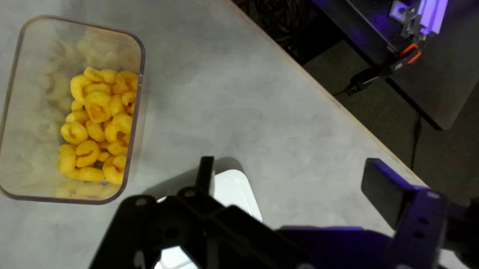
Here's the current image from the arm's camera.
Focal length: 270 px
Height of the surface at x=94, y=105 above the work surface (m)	0.03
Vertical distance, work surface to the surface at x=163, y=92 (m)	0.00
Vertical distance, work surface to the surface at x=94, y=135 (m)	0.03
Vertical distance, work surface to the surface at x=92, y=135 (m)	0.03
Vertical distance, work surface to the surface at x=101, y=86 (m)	0.02
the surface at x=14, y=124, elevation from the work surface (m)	0.12
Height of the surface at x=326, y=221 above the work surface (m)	0.00
